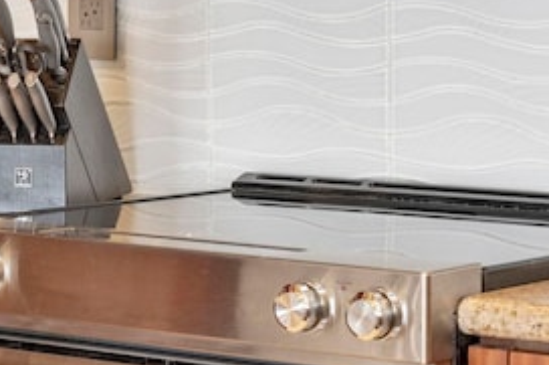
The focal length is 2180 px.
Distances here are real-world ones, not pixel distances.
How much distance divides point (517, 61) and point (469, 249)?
1.62ft

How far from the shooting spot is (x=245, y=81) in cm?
307

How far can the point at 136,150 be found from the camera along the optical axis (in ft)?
10.5

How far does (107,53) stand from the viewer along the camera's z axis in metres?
3.18

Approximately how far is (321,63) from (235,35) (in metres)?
0.15

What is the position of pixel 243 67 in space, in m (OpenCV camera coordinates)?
(-0.04, -0.16, 3.07)

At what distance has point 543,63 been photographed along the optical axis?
281cm

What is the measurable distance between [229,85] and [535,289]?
35.9 inches

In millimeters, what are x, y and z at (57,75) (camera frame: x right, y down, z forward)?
(-279, -138, 2804)

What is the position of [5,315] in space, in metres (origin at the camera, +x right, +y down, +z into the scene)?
(-0.31, 0.15, 2.51)

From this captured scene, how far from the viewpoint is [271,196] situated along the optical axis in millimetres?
2980

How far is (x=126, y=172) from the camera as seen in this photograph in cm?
294

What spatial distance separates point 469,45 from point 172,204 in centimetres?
44

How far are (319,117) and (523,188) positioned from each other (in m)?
0.32

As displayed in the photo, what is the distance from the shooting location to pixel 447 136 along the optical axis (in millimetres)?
2889

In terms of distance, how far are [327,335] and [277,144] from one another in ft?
2.75

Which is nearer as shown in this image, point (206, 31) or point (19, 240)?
point (19, 240)

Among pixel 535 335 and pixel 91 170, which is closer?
pixel 535 335

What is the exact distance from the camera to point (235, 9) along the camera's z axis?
3.08 m

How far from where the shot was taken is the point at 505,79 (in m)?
2.84
